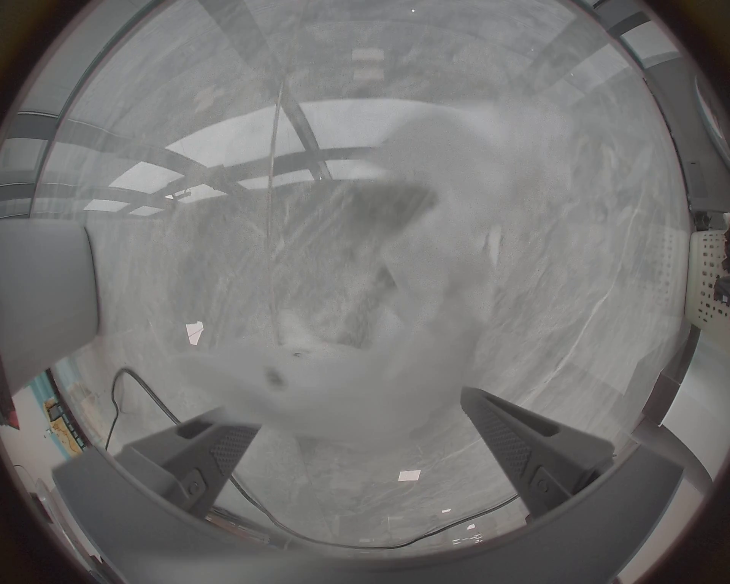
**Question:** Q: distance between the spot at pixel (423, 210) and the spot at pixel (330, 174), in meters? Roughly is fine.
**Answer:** 0.06 m or so.

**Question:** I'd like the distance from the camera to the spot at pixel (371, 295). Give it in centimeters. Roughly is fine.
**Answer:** Around 11 cm.

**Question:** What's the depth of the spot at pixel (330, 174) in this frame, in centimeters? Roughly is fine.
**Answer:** It's about 10 cm away.

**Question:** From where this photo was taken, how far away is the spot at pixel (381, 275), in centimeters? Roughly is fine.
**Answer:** 11 cm.

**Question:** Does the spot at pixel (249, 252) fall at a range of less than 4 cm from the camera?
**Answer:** no

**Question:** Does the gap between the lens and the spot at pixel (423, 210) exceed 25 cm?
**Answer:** no

